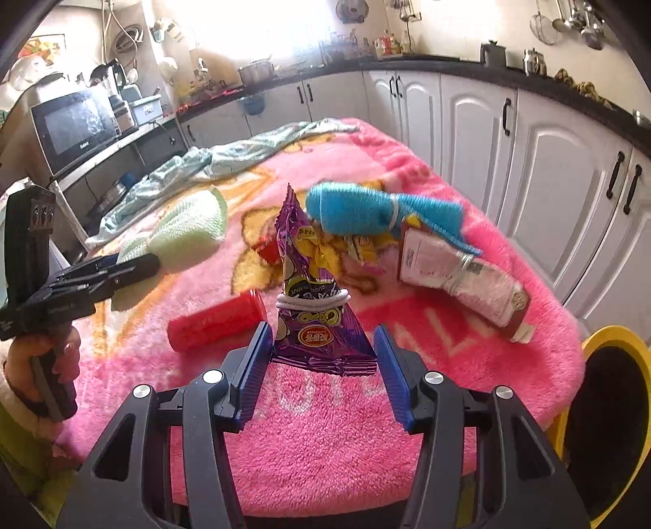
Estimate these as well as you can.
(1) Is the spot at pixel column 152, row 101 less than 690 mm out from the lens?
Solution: no
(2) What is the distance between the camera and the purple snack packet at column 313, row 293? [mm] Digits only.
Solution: 103
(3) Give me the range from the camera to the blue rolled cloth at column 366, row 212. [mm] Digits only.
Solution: 210
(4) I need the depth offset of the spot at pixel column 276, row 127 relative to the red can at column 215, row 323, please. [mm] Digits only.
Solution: 1249
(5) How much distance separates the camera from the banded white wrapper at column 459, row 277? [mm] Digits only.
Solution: 166
